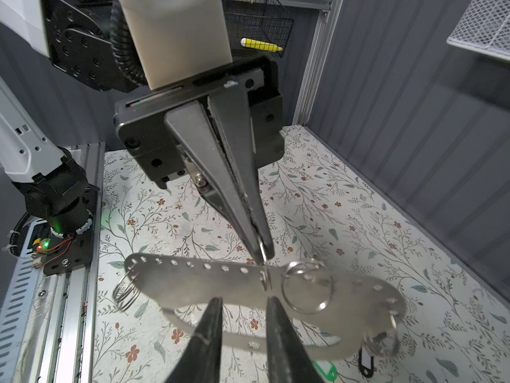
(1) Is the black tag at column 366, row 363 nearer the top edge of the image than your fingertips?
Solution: no
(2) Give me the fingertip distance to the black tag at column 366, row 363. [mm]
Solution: 366
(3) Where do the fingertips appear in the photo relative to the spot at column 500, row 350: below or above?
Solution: above
